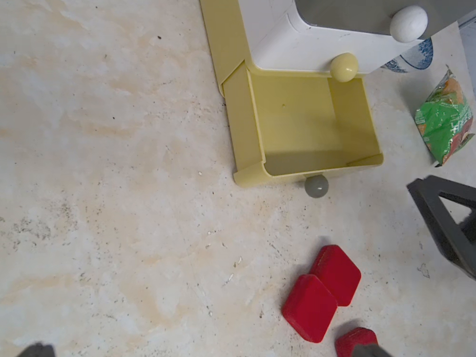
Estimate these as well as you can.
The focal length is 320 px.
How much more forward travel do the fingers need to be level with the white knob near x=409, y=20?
24.3 cm
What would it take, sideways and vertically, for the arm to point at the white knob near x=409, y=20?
right 19.1 cm, up 7.1 cm
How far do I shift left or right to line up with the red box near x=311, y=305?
right 13.6 cm
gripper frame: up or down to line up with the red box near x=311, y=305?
down
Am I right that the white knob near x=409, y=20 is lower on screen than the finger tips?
no
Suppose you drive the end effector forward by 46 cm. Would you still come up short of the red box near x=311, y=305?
no
